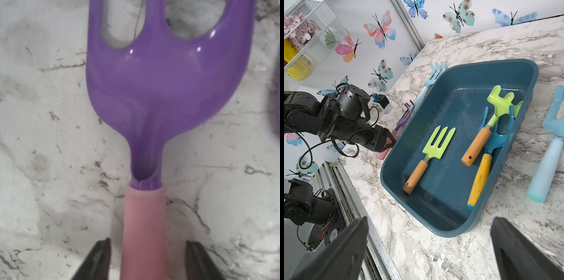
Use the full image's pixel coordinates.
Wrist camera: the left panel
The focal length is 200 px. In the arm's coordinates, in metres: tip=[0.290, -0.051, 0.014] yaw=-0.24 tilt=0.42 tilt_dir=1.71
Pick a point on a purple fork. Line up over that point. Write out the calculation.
Purple fork: at (166, 87)
Going straight down, the gripper lands at: (146, 248)
Offset right in the picture ≈ 0.009 m
Offset up in the picture ≈ 0.071 m
Picture right, in the arm's axes = (cos(yaw), sin(yaw)) = (cos(-0.24), sin(-0.24)) = (0.971, -0.238)
Picture up, in the arm's axes = (-sin(yaw), cos(yaw)) = (0.238, 0.971)
Move = offset right × picture right + offset up × picture up = 0.009 × (0.971, -0.238) + 0.071 × (0.238, 0.971) = (0.026, 0.067) m
Target = tip + move = (0.290, -0.051) + (0.026, 0.067) = (0.316, 0.016) m
Distance to move = √(0.026² + 0.067²) = 0.072 m
Lined up before moving (within 0.02 m)? 0.072 ≥ 0.02, so no
